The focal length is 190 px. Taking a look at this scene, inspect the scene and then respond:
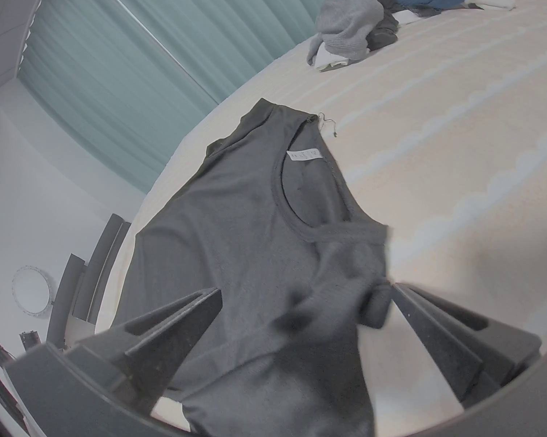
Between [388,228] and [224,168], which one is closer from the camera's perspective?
[388,228]

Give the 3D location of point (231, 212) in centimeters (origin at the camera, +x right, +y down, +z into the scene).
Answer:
(-5.3, -0.8, 24.1)

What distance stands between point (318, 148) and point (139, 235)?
0.64 metres

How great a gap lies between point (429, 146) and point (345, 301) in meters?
0.13

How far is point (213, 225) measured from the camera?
0.25 metres

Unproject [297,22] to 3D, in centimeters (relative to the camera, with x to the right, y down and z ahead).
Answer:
(11.7, -139.1, 90.8)

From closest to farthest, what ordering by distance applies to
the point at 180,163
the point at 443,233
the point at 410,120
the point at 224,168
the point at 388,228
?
1. the point at 443,233
2. the point at 388,228
3. the point at 410,120
4. the point at 224,168
5. the point at 180,163

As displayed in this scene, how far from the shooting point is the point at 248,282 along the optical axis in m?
0.16

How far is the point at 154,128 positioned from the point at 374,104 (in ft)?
6.87

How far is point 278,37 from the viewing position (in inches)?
39.29

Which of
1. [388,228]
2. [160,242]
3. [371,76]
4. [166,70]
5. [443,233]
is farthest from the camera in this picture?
[166,70]

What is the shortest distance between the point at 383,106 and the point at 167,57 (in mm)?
1780

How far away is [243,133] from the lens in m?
0.36

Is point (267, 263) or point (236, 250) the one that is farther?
point (236, 250)

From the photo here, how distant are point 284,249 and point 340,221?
0.168 feet

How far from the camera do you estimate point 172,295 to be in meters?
0.24

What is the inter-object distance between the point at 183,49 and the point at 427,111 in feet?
5.71

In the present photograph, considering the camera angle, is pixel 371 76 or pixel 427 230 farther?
pixel 371 76

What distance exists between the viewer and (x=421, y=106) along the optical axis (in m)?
0.13

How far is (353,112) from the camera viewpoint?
18.9 centimetres

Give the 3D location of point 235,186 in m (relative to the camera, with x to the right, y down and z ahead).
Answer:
(-0.056, -0.045, 0.270)

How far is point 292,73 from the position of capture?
1.560ft

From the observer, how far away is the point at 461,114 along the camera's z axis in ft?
0.31
